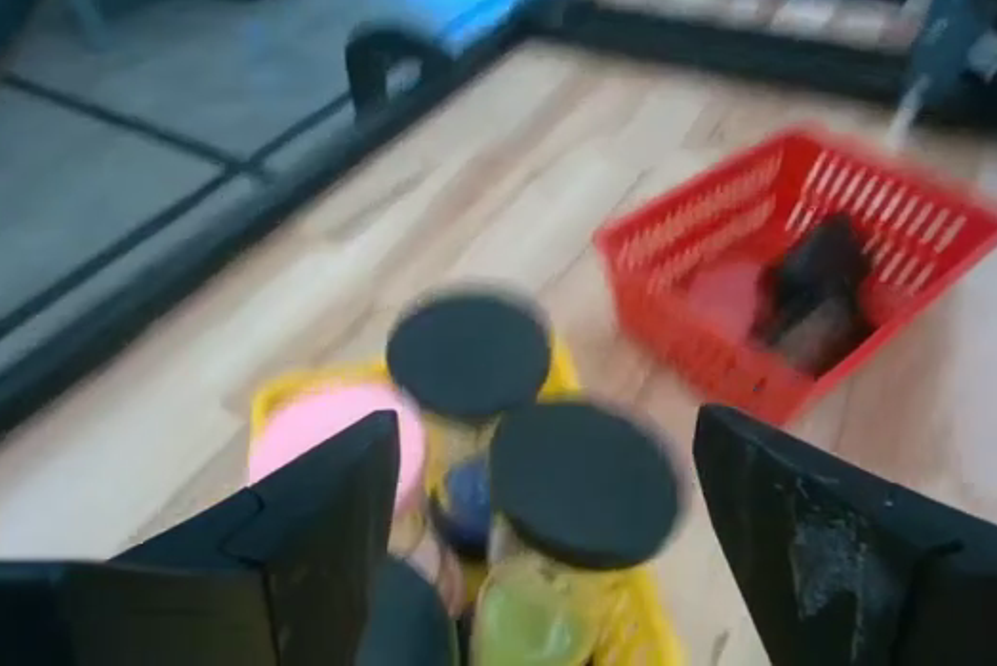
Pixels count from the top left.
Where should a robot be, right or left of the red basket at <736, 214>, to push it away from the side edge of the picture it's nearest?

right

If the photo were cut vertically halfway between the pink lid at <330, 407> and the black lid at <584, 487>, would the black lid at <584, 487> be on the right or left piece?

right

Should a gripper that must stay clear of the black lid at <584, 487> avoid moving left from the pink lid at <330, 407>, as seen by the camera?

no

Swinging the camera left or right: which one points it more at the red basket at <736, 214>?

right

